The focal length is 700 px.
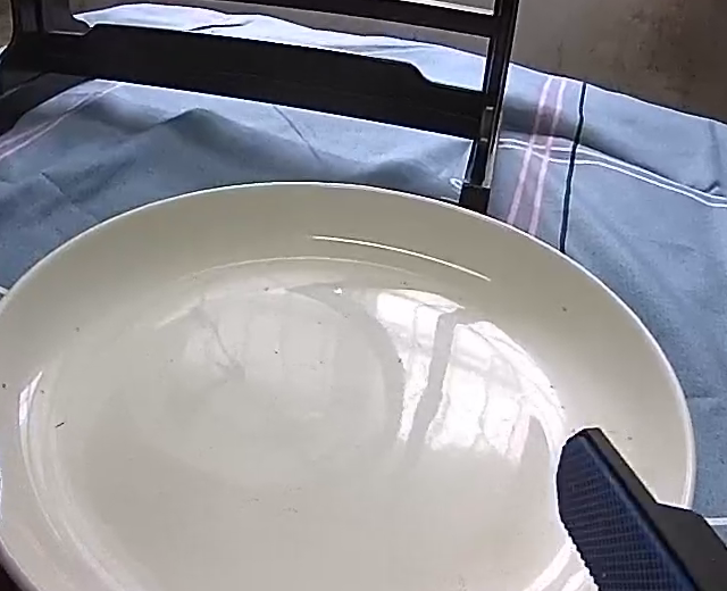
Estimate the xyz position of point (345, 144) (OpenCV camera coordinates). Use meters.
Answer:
(-0.011, -0.103, 0.475)

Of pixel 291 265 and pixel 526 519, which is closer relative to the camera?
pixel 526 519

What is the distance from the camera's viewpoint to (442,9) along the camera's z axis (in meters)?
0.399

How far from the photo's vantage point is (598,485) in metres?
0.106

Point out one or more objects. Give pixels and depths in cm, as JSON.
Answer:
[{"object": "white plate", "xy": [333, 446], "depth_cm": 24.6}]

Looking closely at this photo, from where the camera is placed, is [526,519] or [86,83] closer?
[526,519]

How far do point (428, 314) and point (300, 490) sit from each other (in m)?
0.112

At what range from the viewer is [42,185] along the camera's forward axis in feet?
1.179

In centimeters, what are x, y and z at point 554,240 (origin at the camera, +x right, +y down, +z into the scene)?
(11.2, -3.1, 39.9)

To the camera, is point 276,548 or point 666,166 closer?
point 276,548

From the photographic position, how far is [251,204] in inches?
12.98

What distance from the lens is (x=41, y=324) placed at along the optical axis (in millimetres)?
251

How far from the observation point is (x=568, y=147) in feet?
1.657

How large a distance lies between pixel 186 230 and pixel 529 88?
1.224ft

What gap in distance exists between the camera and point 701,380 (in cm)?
30.4

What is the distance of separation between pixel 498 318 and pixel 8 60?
15.26 inches

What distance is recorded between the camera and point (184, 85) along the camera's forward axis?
18.10 inches

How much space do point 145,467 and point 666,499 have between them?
0.173 meters
